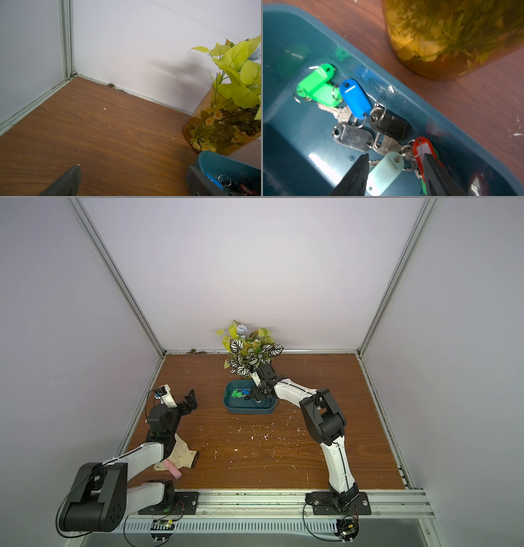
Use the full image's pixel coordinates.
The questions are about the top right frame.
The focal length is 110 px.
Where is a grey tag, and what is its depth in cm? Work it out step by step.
Pixel: (352, 135)
Edges: (333, 129), (372, 144)
Size in the image = sqrt((372 - 333)**2 + (144 - 129)**2) = 42 px
Real size ~ 4.8 cm
Depth = focal length * real size / size in the image = 110 * 4.8 / 42 = 12.6 cm
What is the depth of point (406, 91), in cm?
8.5
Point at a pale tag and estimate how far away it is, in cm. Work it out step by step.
Pixel: (386, 171)
Edges: (376, 165), (393, 181)
Size in the image = sqrt((393 - 376)**2 + (181 - 165)**2) = 23 px
Real size ~ 2.3 cm
Depth = focal length * real size / size in the image = 110 * 2.3 / 23 = 11.0 cm
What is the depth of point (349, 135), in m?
0.123
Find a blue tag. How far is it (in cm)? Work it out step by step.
Pixel: (355, 98)
Edges: (344, 80), (366, 115)
Size in the image = sqrt((366 - 344)**2 + (115 - 80)**2) = 41 px
Real size ~ 4.6 cm
Depth = focal length * real size / size in the image = 110 * 4.6 / 41 = 12.3 cm
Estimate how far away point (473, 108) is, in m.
0.138
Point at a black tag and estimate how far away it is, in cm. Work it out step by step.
Pixel: (390, 125)
Edges: (370, 113), (409, 135)
Size in the image = sqrt((409 - 370)**2 + (135 - 113)**2) = 45 px
Real size ~ 5.0 cm
Depth = focal length * real size / size in the image = 110 * 5.0 / 45 = 12.2 cm
